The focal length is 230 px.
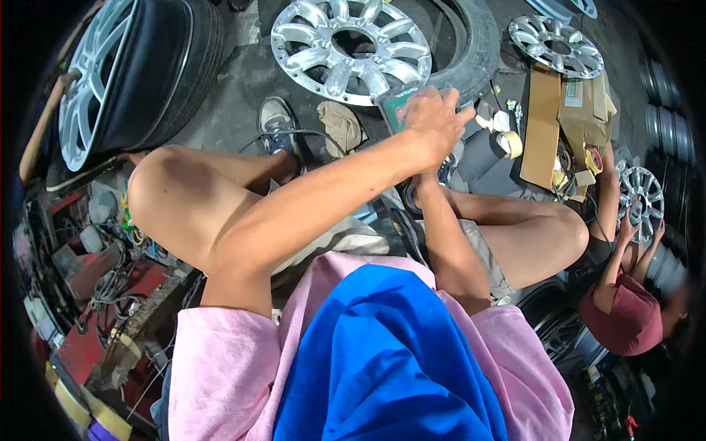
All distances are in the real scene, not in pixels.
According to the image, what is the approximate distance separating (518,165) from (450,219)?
50.9cm

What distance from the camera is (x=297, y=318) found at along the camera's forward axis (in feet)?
0.652

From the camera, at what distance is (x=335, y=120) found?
1.705 feet

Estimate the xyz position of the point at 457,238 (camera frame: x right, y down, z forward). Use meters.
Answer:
(0.159, 0.015, 0.341)

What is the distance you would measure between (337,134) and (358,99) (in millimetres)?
171

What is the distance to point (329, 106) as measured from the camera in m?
0.516

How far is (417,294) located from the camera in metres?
0.222

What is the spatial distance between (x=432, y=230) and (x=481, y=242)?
0.099m

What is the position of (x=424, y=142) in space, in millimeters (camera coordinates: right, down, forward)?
(75, -99, 236)

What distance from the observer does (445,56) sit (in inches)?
19.05

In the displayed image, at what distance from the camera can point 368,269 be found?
0.821 ft

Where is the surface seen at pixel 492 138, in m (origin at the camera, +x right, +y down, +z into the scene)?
(0.421, -0.288, 0.579)

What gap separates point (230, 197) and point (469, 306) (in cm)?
35.3

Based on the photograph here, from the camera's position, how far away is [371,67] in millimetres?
370

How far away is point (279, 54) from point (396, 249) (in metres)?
0.417

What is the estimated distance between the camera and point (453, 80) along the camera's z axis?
1.313 ft

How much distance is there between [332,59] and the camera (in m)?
0.359

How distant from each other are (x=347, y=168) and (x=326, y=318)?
14.9cm
